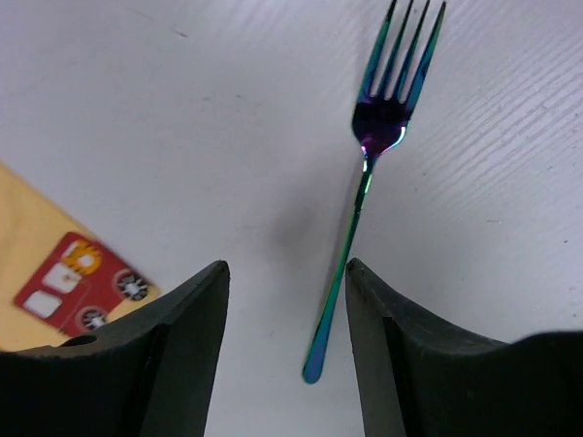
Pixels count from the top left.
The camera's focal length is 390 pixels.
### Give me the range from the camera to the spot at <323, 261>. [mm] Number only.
199

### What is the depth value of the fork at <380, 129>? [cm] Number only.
16

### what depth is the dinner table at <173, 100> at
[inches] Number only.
7

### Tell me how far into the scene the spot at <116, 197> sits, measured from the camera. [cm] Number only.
20

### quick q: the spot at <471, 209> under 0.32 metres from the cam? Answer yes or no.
yes

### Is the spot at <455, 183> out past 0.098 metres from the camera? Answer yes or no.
yes

